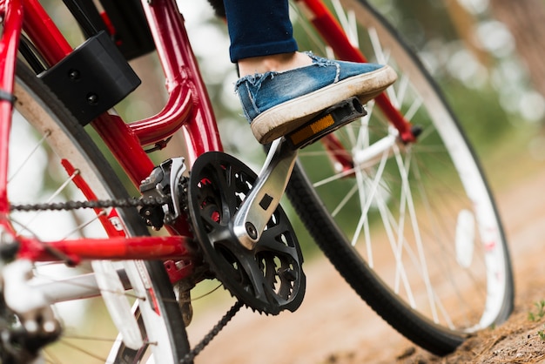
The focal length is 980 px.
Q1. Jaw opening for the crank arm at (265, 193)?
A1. Around 1.5 inches.

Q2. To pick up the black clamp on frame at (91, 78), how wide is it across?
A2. Around 3.5 inches.

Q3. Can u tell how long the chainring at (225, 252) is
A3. Around 8.1 inches.

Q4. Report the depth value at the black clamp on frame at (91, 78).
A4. Around 44.3 inches.

